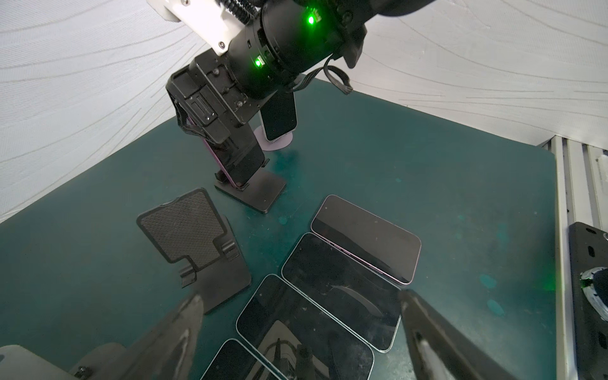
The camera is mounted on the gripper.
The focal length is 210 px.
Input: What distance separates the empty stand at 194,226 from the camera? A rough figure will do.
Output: 23 cm
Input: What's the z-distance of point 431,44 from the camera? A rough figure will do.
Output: 44 cm
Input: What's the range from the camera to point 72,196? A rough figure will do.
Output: 37 cm
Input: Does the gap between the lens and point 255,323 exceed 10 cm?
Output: yes
